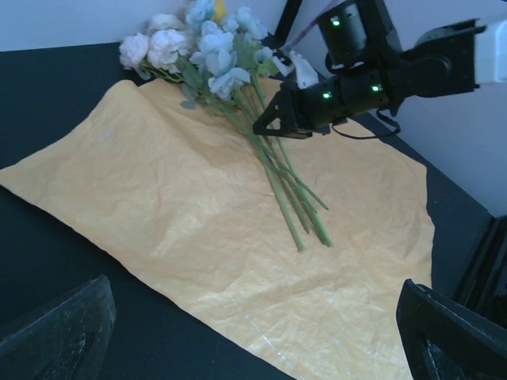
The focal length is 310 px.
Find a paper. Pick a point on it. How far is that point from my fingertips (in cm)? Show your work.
Where the fingertips would meet: pixel (256, 299), depth ≈ 9.6 cm
Paper: pixel (154, 178), depth ≈ 39.2 cm
Forward = object depth − fingertip depth = 39.2 − 9.6 = 29.6 cm
Right of the fingertips ≈ -12.8 cm
Down from the fingertips ≈ -5.0 cm
Total distance = √(forward² + right² + down²) = √(29.6² + (-12.8)² + (-5.0)²) = 32.6 cm
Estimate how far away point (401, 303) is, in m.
0.09
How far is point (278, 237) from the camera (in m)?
0.42
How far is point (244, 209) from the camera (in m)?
0.43
